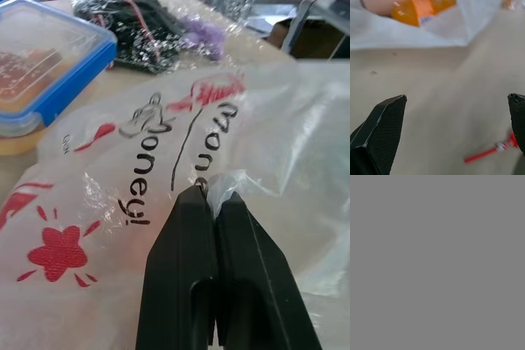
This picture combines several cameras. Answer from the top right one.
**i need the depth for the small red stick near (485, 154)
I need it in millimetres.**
Close to 147 mm.

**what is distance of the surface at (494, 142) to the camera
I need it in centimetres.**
Depth: 15 cm.

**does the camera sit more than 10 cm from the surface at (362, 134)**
Nope.

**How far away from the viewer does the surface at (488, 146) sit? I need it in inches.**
Maybe 6 in.

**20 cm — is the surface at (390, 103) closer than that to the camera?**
Yep.

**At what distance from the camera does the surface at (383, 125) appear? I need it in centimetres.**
I'd estimate 7 cm.

